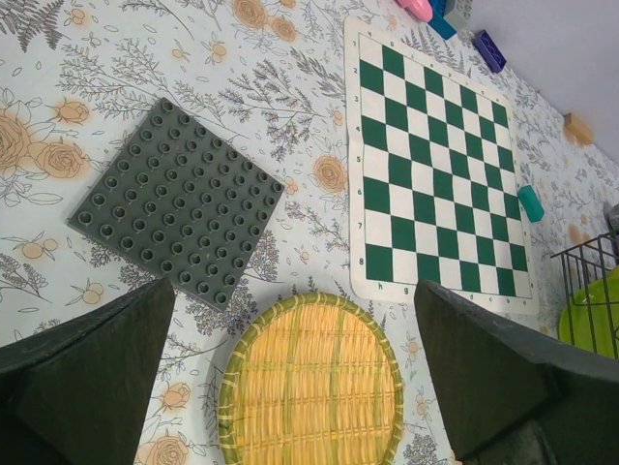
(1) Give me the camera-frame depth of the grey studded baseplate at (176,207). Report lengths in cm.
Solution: It's roughly 31.7 centimeters from the lens.
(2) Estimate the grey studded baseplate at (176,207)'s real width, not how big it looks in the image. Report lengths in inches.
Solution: My estimate is 5.0 inches.
